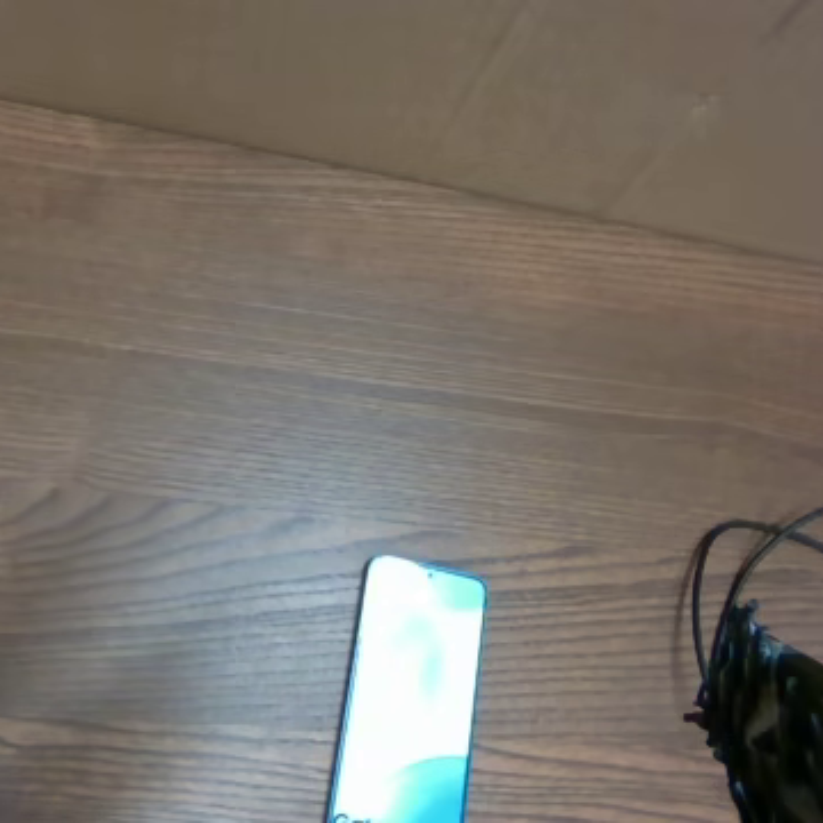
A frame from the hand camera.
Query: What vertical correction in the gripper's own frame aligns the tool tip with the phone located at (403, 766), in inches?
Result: down 11
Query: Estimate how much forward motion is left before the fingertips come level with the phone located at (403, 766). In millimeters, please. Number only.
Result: 209
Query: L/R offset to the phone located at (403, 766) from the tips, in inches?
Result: right 2
